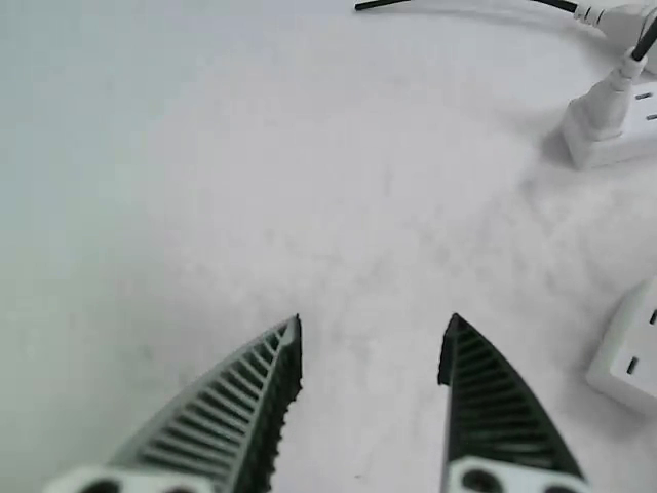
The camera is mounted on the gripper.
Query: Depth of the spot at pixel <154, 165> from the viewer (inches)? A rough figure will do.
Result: 11 inches.
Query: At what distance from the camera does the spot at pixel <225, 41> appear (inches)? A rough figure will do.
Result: 12 inches.
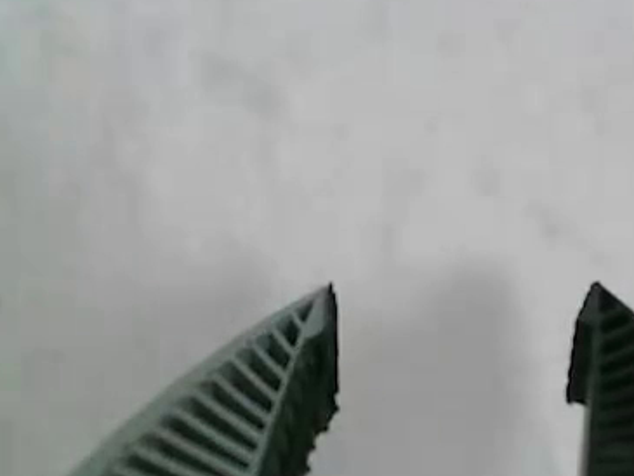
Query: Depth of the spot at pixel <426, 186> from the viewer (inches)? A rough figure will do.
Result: 6 inches.
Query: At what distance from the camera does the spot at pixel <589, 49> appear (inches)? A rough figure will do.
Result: 6 inches.
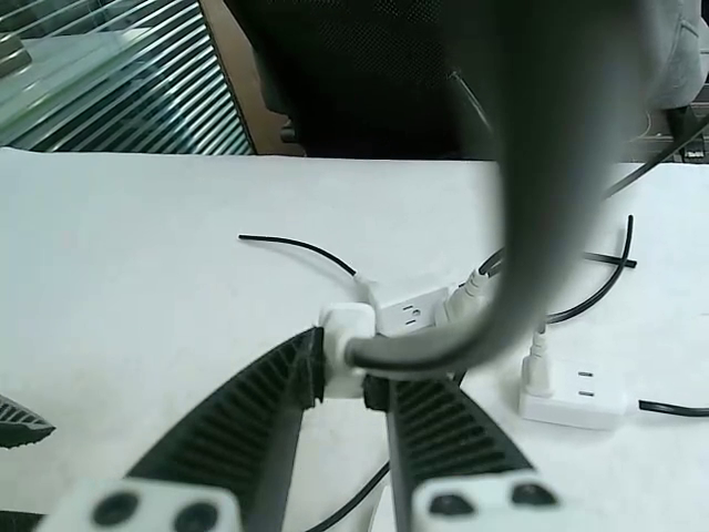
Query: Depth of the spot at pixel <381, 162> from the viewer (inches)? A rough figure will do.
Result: 18 inches.
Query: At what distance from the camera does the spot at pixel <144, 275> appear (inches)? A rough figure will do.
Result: 16 inches.
